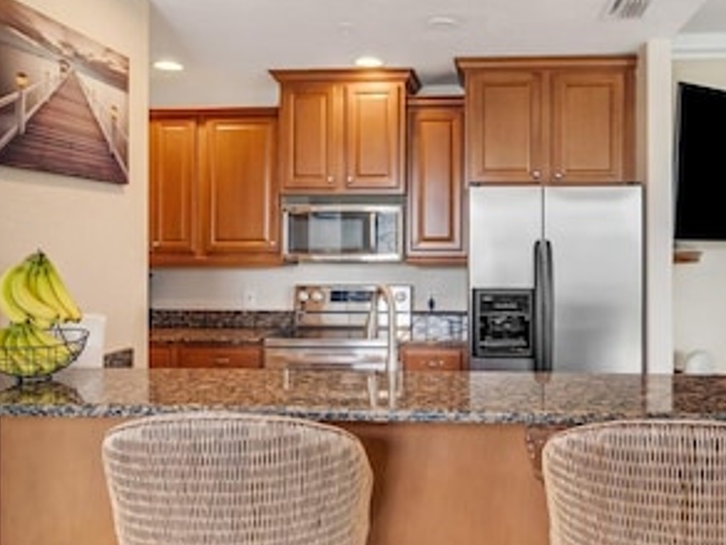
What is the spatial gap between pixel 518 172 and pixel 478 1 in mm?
1143

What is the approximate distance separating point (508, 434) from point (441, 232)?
2529 millimetres

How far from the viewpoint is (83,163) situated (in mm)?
2419

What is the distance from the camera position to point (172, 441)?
1384 mm

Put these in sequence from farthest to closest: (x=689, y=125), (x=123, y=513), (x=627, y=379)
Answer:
(x=689, y=125), (x=627, y=379), (x=123, y=513)

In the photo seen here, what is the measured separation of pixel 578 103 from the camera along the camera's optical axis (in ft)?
12.0

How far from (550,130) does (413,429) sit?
2.40 meters

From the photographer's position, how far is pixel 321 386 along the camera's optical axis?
184 cm

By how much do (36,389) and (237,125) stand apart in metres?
3.13

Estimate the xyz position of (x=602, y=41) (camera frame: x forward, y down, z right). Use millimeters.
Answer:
(3334, -1123, 1170)

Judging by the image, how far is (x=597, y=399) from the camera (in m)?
1.63

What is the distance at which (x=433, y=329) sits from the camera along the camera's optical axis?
4.54 meters

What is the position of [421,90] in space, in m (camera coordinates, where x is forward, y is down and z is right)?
(4.40, -1.13, 0.38)

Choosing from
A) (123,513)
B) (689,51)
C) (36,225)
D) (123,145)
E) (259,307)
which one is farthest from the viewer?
(259,307)

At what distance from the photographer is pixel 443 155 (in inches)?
164

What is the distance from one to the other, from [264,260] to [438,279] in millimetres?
1120

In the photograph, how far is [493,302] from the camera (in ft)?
11.7

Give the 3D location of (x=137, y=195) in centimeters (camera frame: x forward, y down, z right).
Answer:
(285, -30, -83)

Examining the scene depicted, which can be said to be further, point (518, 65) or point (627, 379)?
point (518, 65)

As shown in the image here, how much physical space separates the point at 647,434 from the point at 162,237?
4103 millimetres

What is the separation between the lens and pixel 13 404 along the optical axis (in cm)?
173

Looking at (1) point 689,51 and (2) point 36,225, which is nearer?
(2) point 36,225

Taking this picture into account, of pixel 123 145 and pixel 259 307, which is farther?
pixel 259 307
